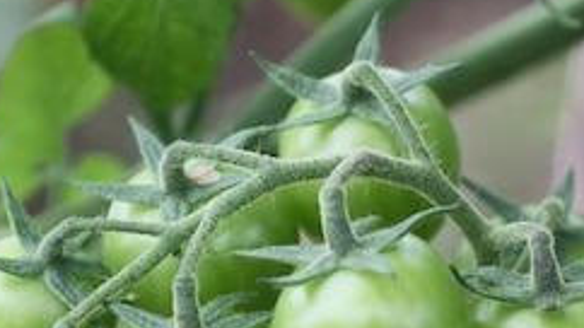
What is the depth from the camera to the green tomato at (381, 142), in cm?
50.2
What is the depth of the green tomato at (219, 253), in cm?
49.9
